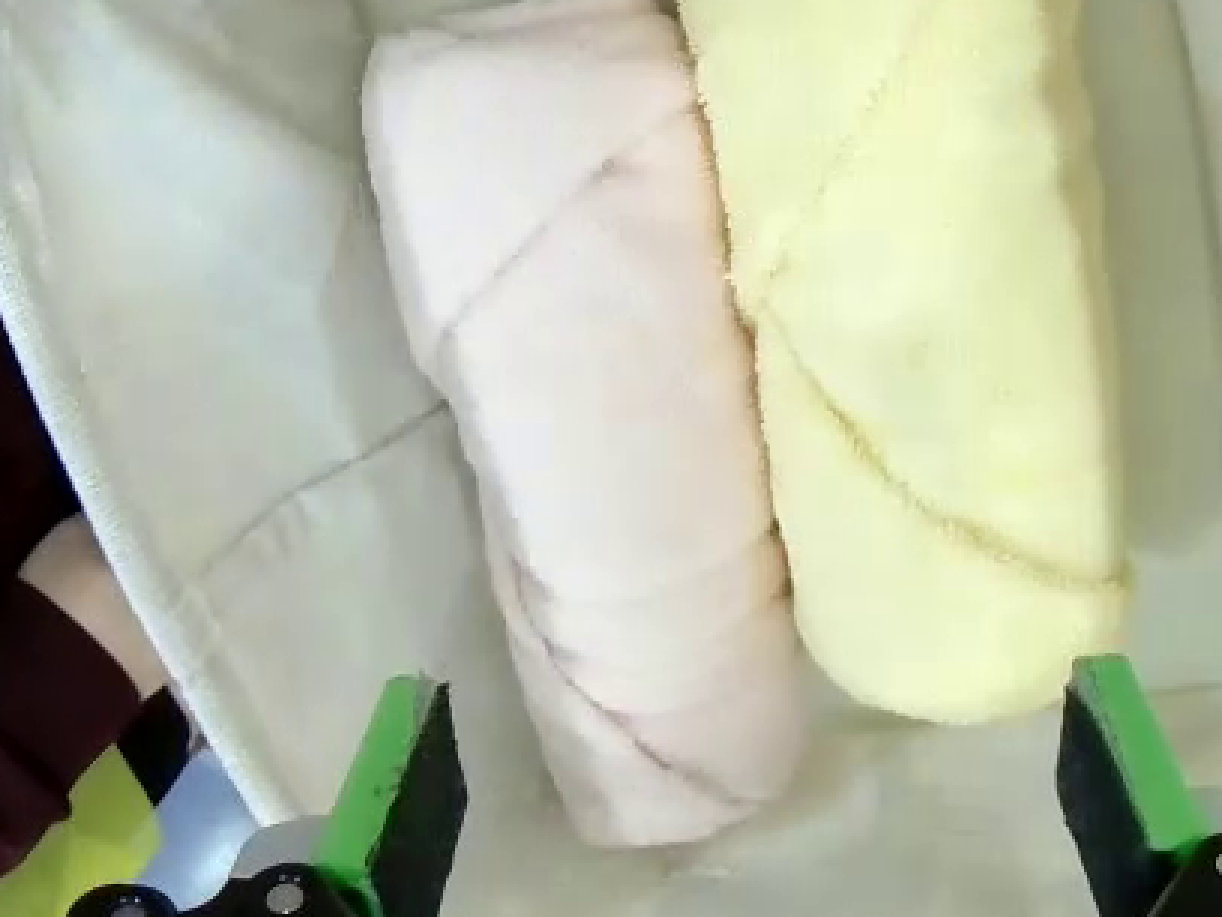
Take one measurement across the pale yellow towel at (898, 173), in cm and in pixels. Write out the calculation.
Physical span ~ 6.9 cm
Edge pixels: (725, 211), (1091, 131)
Apparent span = sqrt((1091 - 725)**2 + (211 - 131)**2) = 375 px
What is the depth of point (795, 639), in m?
0.261
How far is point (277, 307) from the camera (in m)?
0.222
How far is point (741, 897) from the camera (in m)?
0.269
